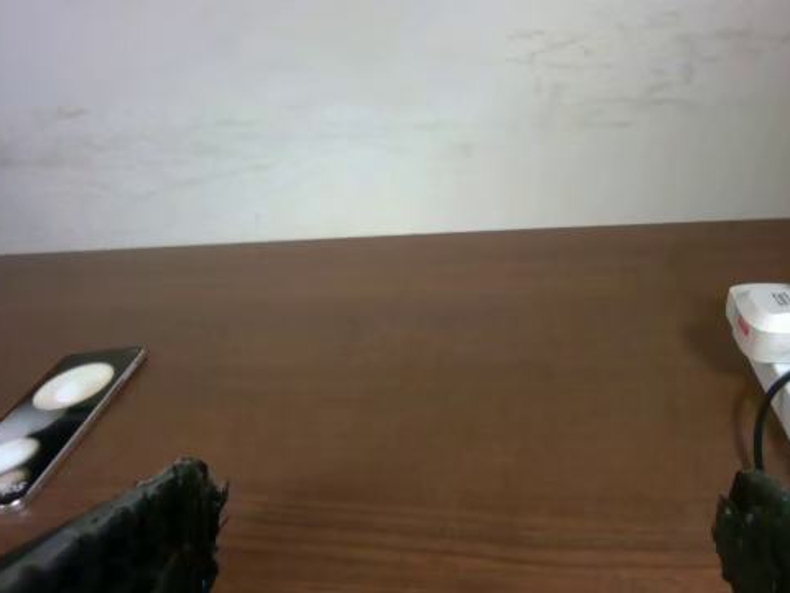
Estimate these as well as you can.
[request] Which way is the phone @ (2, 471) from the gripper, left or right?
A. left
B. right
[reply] A
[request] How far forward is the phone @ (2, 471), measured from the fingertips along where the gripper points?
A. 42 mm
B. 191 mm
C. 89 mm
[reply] B
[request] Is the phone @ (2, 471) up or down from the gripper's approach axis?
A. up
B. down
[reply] B
